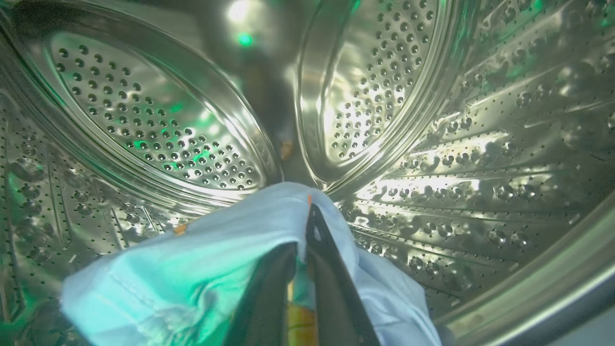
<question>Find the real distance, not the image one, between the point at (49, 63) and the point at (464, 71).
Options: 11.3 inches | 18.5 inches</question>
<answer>18.5 inches</answer>
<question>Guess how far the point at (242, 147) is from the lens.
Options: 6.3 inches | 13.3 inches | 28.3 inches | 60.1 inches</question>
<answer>13.3 inches</answer>
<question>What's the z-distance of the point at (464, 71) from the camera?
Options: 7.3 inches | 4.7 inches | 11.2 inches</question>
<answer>11.2 inches</answer>
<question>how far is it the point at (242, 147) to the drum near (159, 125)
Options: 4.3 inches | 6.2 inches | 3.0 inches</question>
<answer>4.3 inches</answer>
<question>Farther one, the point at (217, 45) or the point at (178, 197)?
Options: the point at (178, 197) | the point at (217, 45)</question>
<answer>the point at (178, 197)</answer>
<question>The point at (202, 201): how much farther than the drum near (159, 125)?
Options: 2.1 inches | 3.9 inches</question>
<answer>2.1 inches</answer>
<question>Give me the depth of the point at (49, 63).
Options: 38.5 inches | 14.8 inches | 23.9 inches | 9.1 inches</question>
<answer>9.1 inches</answer>
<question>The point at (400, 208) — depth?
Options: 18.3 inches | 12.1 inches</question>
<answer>12.1 inches</answer>
